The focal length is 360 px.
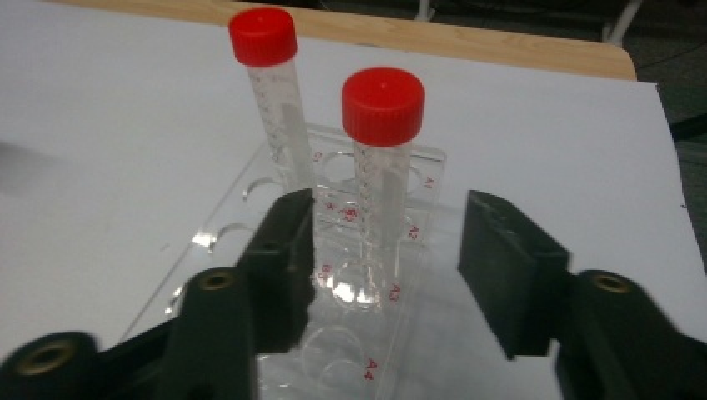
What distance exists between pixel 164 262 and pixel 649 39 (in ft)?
6.122

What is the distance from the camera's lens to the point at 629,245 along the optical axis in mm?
196

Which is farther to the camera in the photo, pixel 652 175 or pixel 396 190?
pixel 652 175

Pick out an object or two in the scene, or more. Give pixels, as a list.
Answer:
- rack (334, 350)

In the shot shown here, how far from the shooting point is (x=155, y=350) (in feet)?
0.209

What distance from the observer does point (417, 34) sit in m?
0.384

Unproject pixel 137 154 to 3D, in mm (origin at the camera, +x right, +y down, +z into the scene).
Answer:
(-158, -34, 265)

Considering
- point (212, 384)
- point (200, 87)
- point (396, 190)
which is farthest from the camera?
point (200, 87)

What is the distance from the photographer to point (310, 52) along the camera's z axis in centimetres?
33.6

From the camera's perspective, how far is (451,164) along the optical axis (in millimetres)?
240

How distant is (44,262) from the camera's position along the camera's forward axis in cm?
21.1

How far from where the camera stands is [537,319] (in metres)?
0.073

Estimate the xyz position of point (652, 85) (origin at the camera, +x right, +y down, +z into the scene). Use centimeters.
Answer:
(23.1, -8.8, 27.6)

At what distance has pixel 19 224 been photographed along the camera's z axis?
0.757 ft

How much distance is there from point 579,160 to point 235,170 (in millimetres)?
229

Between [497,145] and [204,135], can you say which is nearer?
[497,145]

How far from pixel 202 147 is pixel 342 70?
0.135 m

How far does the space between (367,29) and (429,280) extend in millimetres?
311
